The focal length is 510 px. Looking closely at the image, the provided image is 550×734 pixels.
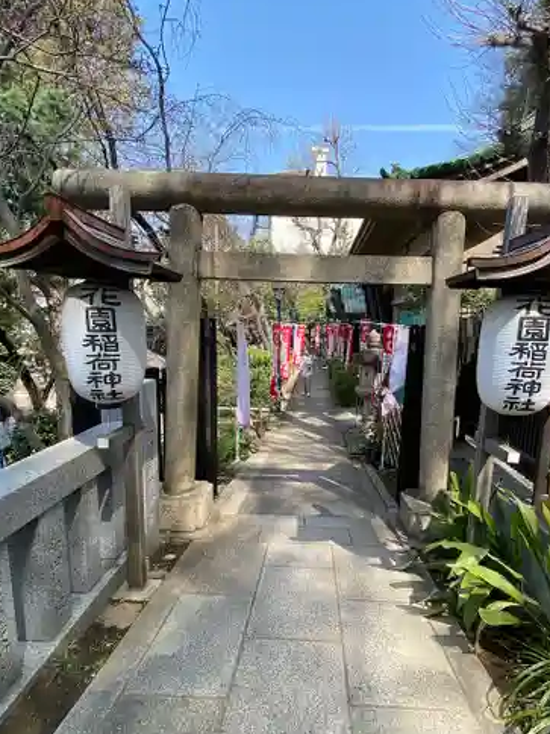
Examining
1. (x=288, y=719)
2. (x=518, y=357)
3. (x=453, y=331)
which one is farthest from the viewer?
(x=453, y=331)

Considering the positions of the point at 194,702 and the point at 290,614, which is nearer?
the point at 194,702

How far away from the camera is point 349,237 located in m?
26.3

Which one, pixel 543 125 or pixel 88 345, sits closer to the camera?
pixel 88 345

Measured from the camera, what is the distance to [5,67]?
644 centimetres

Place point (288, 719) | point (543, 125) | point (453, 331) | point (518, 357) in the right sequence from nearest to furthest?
point (288, 719) → point (518, 357) → point (453, 331) → point (543, 125)

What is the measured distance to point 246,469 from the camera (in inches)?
332

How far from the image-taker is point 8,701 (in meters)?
2.61

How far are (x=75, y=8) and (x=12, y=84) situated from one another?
130 centimetres

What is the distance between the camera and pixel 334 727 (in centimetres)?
262

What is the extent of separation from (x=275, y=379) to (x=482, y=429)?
391 inches

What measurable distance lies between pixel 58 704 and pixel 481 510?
3279 mm

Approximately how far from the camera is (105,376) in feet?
12.1

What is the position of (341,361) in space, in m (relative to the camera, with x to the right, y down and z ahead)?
(2.64, -0.13, 19.75)

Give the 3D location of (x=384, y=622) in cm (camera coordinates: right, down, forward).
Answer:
(85, 198, 370)

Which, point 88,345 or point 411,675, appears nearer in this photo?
point 411,675

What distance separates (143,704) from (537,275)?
143 inches

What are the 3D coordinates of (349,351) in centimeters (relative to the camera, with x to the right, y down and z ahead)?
(251, -46, 1685)

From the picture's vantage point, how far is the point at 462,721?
2.66 metres

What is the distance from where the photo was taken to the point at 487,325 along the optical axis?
370 cm

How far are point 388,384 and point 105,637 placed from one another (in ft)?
17.3

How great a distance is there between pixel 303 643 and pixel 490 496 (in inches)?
85.6

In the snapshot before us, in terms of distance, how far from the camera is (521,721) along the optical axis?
2.59m
